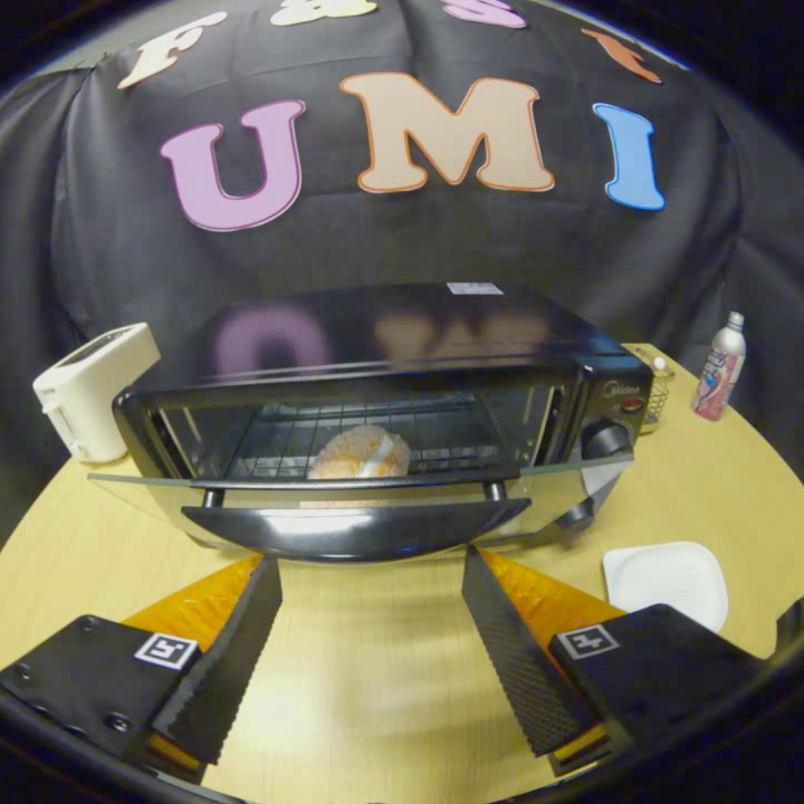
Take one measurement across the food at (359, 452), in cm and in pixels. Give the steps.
Physical span ≈ 6.0 cm
Edges: (321, 452), (409, 452)
Apparent span = 409 - 321 = 88 px
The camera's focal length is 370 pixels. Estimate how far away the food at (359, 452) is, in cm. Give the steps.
Distance = focal length * physical span / apparent span = 370 * 6.0 / 88 = 25.2 cm
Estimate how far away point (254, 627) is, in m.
0.097
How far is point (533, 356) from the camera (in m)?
0.187
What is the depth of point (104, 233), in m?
0.518
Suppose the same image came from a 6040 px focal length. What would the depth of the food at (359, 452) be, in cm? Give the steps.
Distance = focal length * physical span / apparent span = 6040 * 6.0 / 88 = 411.8 cm
